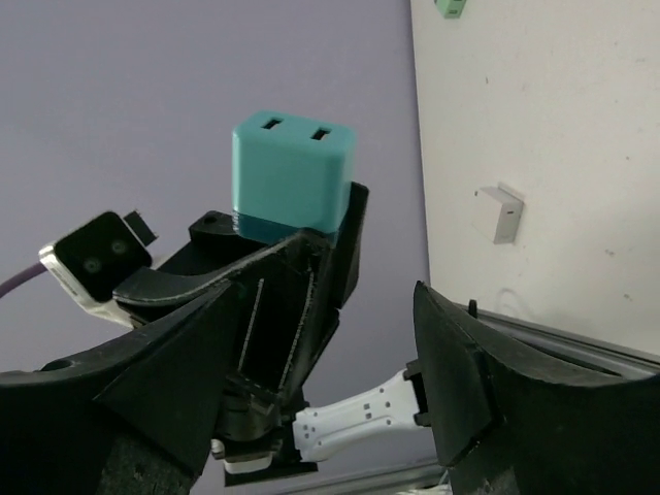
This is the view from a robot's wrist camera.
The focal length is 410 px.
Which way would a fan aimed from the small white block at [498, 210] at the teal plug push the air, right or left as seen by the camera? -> left
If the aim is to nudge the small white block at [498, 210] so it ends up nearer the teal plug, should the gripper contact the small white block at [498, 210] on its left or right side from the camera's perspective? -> right
